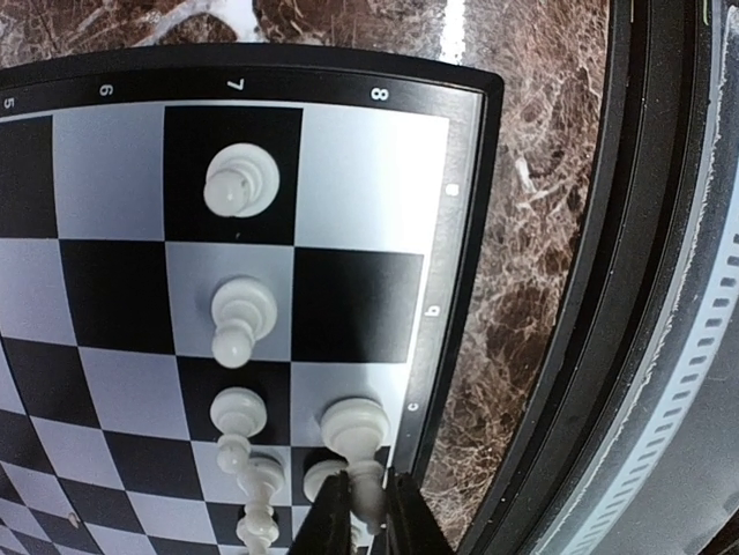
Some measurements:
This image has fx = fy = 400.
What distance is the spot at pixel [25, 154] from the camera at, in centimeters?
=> 7.2 cm
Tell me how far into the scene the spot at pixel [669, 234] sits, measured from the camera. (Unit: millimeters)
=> 122 mm
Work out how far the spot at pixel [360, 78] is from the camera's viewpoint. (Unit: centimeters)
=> 7.8 cm
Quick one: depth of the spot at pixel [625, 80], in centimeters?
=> 9.9 cm
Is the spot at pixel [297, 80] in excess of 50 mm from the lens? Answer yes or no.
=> yes
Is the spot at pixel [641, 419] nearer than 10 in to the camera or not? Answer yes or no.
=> yes
